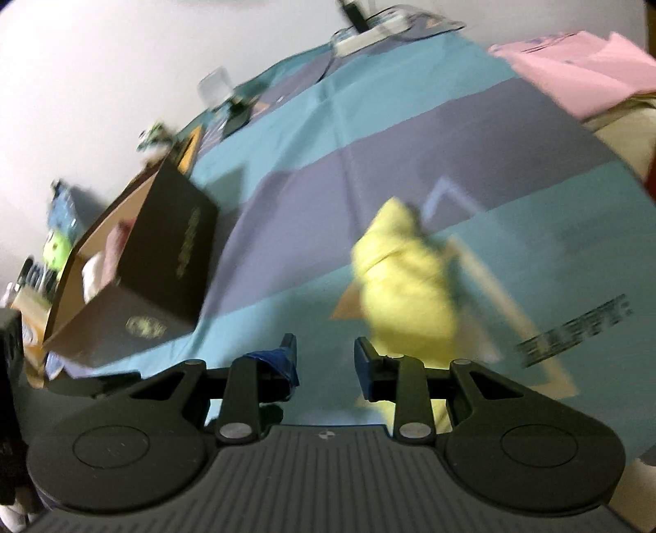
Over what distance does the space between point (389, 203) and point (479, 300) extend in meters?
0.10

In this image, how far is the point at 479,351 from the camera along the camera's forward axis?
0.551 ft

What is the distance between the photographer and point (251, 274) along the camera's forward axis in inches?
11.88

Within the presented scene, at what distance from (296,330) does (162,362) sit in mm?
189

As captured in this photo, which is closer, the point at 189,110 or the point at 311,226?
the point at 311,226

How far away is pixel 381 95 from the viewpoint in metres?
0.36

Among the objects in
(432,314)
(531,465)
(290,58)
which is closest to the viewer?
(531,465)

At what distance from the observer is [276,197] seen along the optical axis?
1.141ft

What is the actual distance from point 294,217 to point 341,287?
0.11 metres

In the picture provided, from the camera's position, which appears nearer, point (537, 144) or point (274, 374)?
point (274, 374)

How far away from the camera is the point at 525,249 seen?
0.18m

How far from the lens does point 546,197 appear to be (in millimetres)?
190

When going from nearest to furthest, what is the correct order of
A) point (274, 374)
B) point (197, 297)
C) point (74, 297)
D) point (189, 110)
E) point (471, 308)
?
point (274, 374) < point (471, 308) < point (197, 297) < point (74, 297) < point (189, 110)

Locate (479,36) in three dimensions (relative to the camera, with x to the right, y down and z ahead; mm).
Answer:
(361, -550, 507)

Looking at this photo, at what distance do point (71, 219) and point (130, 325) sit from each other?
0.73 meters

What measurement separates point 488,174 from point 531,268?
0.10 meters

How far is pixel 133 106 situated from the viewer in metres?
0.59

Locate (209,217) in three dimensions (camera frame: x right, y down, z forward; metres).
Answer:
(-0.161, -0.066, 0.385)

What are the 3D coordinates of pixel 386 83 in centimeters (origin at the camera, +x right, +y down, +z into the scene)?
(8.1, -26.0, 37.4)

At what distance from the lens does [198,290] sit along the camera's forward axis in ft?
1.05

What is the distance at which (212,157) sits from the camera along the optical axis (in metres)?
0.54

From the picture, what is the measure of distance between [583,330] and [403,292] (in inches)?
4.78

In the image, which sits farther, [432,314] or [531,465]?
[432,314]
